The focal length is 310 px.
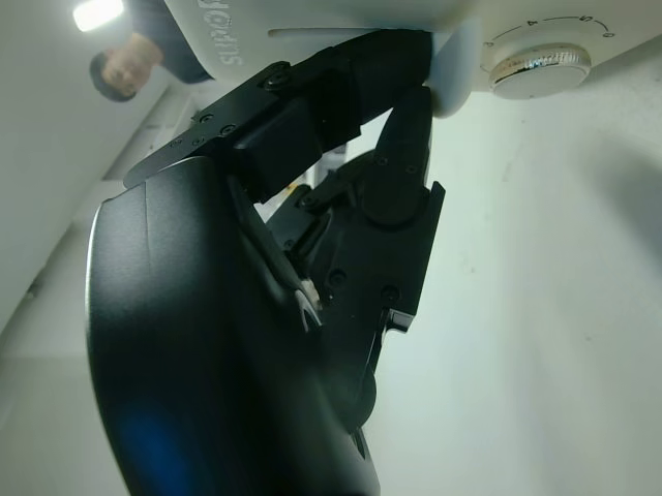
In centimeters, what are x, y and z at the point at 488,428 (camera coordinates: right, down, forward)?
(8.6, 9.7, 15.8)

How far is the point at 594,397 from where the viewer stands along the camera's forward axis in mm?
102

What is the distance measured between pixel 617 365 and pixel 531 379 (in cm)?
3.9

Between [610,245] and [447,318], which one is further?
[447,318]

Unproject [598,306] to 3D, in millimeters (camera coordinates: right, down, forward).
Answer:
(88, 21, 97)

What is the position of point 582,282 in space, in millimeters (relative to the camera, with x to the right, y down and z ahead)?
(86, 14, 101)

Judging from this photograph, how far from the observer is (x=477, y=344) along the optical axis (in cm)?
15.6

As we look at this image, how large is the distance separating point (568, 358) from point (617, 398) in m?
0.017

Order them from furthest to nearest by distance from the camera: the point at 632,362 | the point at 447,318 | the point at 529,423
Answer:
the point at 447,318 → the point at 529,423 → the point at 632,362

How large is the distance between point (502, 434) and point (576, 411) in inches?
2.04

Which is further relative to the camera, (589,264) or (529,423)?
(529,423)

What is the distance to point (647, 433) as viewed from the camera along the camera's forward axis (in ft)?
0.281

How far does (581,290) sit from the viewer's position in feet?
0.334

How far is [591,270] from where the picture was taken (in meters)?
0.099

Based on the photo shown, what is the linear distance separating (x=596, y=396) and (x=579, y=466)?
33mm

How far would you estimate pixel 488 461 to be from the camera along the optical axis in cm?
16.1

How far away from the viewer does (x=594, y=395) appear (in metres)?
0.102

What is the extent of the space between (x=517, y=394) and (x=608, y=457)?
38mm

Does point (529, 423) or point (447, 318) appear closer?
point (529, 423)

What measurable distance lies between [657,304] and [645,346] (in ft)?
0.044

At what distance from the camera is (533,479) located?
5.23 inches

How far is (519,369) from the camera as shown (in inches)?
5.17

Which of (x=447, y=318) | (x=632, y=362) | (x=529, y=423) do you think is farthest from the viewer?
(x=447, y=318)
